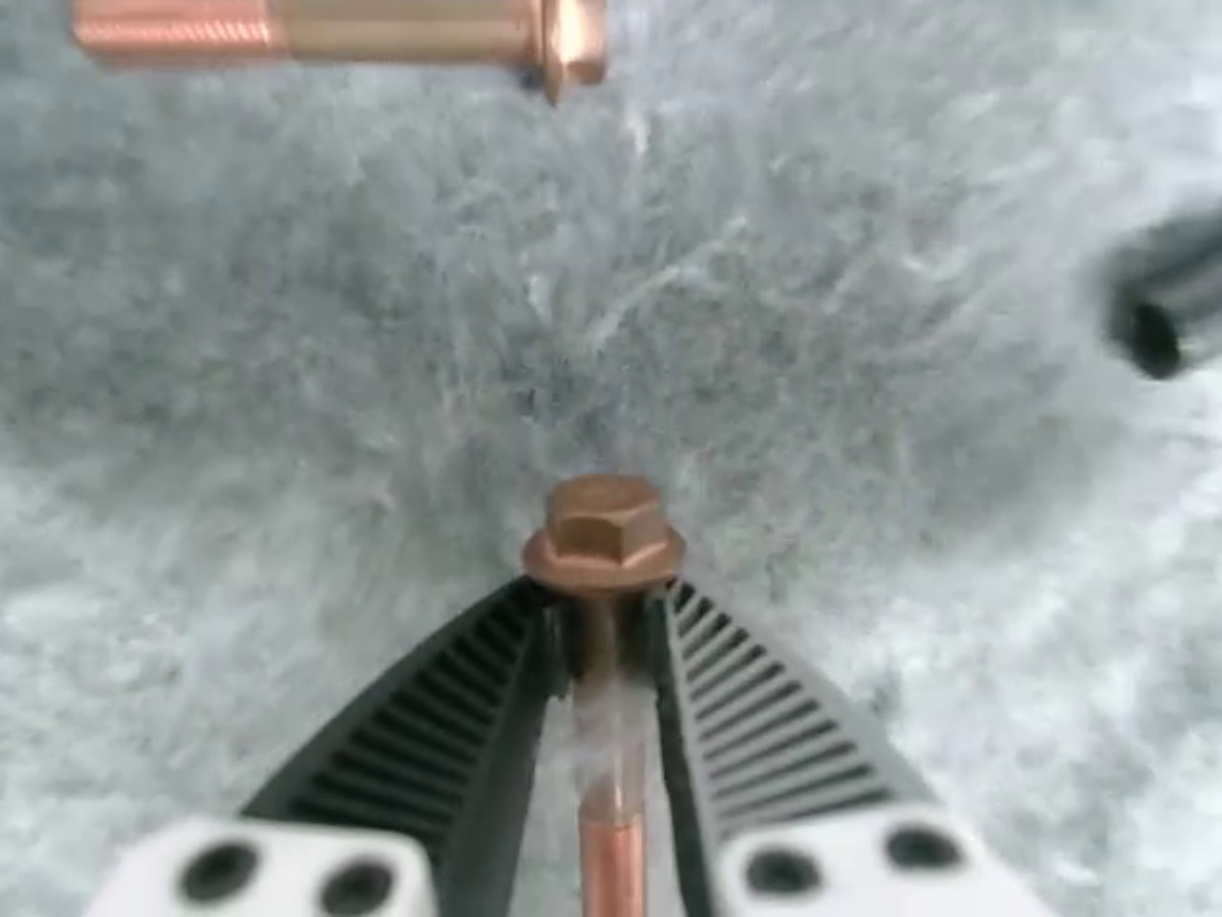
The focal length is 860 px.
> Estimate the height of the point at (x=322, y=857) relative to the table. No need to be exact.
0.08 metres
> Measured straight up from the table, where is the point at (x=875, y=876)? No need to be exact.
0.09 metres
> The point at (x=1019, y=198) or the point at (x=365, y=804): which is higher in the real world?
The point at (x=365, y=804)
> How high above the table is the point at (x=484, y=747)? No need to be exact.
0.06 metres
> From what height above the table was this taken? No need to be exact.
0.14 metres
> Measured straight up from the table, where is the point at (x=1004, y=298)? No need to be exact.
0.00 metres
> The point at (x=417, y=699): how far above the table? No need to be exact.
0.05 metres
